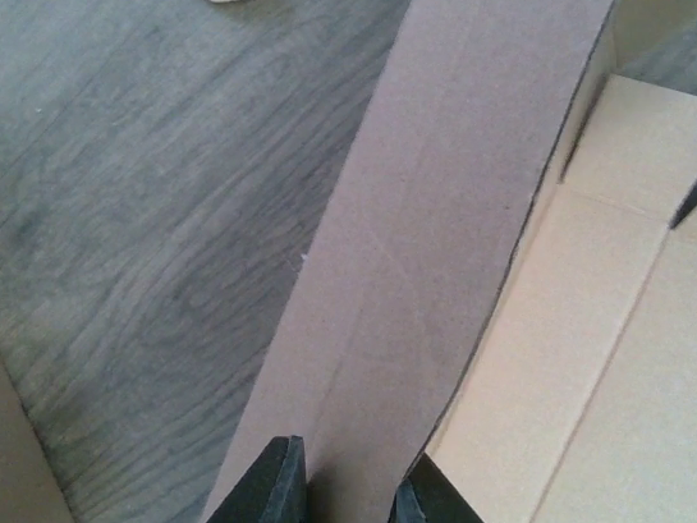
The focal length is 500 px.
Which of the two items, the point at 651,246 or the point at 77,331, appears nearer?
the point at 651,246

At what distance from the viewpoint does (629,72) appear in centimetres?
26.7

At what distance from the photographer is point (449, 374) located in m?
0.079

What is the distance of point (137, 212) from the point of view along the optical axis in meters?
0.346

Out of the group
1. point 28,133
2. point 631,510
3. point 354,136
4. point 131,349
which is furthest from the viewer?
point 28,133

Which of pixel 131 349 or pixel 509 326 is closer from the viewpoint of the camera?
pixel 509 326

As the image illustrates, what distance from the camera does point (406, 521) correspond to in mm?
64

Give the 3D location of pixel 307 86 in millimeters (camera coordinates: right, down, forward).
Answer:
(-26, -110, 319)

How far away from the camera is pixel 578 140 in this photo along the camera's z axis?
263 millimetres

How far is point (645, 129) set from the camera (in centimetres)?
24.8

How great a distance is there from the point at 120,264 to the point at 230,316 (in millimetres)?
94

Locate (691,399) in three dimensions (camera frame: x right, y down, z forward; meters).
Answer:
(0.168, 0.068, 0.243)

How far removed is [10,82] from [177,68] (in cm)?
15.3

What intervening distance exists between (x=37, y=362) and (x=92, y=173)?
5.68 inches

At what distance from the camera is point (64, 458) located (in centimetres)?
34.3

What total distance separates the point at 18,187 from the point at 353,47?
0.275 m

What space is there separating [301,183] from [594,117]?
16.5 centimetres

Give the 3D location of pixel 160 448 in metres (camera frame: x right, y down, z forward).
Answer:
(-0.124, 0.123, 0.322)

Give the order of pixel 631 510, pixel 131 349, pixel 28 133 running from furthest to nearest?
pixel 28 133
pixel 131 349
pixel 631 510

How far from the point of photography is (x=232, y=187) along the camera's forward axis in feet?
1.073

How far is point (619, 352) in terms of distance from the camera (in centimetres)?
25.5

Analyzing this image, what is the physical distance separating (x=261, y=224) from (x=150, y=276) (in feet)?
0.291

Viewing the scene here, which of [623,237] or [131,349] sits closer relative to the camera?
[623,237]
